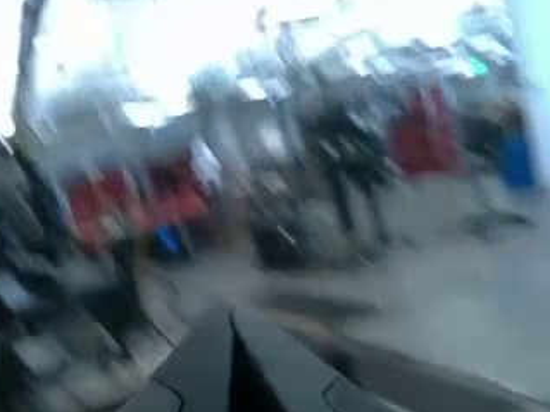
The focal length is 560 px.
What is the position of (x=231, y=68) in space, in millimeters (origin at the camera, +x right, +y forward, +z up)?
(-316, 3959, 959)

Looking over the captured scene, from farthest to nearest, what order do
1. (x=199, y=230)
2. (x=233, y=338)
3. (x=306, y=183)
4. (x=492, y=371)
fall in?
(x=306, y=183)
(x=199, y=230)
(x=492, y=371)
(x=233, y=338)

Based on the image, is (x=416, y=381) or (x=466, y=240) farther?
(x=466, y=240)

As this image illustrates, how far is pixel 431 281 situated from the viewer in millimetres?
3666

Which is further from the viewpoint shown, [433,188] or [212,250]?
[433,188]

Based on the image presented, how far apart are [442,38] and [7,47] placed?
3157mm

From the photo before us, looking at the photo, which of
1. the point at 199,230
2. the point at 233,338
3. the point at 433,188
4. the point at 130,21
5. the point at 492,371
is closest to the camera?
the point at 233,338

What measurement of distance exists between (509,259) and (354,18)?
1981 mm

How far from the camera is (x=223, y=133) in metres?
3.97

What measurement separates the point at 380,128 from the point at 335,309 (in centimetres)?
157.1

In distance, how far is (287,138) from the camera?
416.0cm

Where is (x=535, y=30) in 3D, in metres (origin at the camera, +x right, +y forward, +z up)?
(1.863, 4.547, 1.279)

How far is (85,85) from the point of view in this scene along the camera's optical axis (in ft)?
11.49

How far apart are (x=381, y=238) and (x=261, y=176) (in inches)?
42.74

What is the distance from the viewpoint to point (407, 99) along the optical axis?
448.1 cm

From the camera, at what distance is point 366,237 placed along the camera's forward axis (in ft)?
14.62

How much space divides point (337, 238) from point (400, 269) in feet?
1.85

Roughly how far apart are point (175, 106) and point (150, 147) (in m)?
0.33

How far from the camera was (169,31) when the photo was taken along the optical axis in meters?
3.75

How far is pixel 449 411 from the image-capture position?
2.32 metres

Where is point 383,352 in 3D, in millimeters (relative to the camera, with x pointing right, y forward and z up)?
(528, 2888, -736)

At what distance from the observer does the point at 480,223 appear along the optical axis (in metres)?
4.56

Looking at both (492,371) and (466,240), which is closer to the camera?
(492,371)
